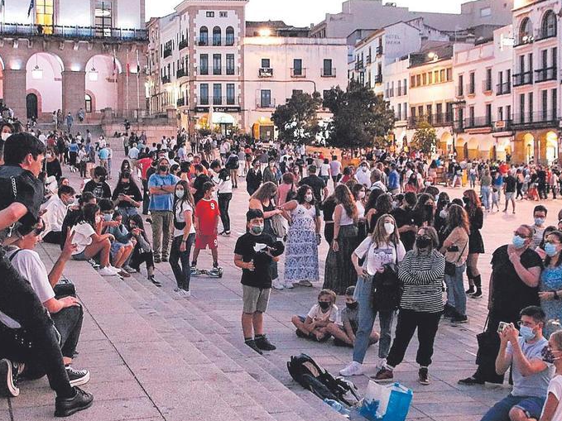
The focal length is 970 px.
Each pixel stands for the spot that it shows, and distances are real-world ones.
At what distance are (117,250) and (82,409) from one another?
7862mm

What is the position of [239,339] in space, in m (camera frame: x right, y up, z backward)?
(-0.44, -1.38, -10.36)

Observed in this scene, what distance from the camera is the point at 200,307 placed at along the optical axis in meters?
12.3

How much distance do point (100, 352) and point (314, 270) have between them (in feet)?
25.9

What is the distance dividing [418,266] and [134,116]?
153 ft

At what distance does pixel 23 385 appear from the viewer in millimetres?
5718

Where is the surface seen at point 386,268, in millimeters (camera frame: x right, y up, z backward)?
(1012, -558, -9372)

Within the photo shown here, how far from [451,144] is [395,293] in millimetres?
61020

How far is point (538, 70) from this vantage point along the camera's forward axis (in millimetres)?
57895

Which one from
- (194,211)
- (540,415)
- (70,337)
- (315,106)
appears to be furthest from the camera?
(315,106)

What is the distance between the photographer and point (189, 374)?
6.01 m

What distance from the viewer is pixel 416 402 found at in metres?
8.26

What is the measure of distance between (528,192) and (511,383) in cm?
3137

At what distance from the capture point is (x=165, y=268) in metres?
15.6

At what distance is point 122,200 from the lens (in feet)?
49.5

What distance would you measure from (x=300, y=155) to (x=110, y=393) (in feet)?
136

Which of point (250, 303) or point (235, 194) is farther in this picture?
point (235, 194)

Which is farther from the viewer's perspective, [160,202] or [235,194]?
[235,194]

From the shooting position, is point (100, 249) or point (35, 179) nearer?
point (35, 179)

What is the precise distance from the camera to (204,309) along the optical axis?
12170 millimetres

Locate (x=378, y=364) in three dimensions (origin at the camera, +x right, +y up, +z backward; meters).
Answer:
(0.93, -1.47, -9.29)

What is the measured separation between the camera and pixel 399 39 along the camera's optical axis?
79.1m

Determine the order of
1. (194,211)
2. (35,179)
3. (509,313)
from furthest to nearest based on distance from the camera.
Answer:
(194,211) > (509,313) > (35,179)
